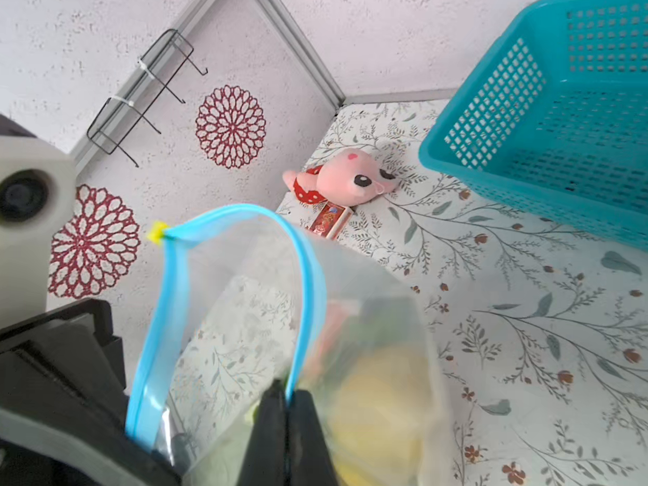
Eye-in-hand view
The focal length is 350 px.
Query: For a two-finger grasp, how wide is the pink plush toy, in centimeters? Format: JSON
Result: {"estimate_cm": 8.0}
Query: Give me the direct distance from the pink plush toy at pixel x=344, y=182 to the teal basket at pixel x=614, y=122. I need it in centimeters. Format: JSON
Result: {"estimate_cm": 33.6}
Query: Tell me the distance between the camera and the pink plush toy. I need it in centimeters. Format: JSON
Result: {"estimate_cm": 55.7}
